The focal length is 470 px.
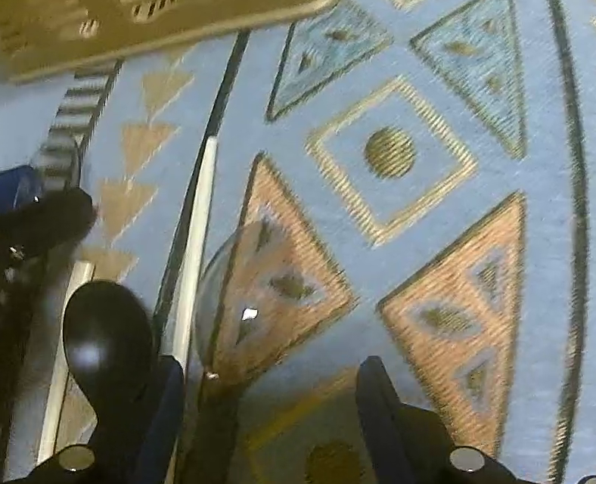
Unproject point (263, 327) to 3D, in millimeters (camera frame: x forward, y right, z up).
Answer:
(141, -10, -26)

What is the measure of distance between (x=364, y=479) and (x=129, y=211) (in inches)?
4.87

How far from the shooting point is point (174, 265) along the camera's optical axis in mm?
155

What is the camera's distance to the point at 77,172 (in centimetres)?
18.0

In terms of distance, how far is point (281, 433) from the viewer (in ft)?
0.424

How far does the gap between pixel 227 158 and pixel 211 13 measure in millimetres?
68

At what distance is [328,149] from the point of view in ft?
0.514

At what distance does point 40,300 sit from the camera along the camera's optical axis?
16.3 centimetres

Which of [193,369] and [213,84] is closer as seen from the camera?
[193,369]

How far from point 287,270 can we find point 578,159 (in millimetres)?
106

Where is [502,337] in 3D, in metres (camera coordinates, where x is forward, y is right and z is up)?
(0.125, 0.060, -0.027)

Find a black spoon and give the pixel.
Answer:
[109,335]

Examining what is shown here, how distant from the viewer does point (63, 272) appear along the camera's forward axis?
0.165m

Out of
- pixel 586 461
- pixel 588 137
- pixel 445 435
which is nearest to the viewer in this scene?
pixel 445 435

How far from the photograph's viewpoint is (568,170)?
13.6cm

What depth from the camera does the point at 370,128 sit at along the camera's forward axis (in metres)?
0.156

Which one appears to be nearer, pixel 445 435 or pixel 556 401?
pixel 445 435

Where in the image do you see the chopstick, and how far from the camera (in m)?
(199,237), 0.154 m
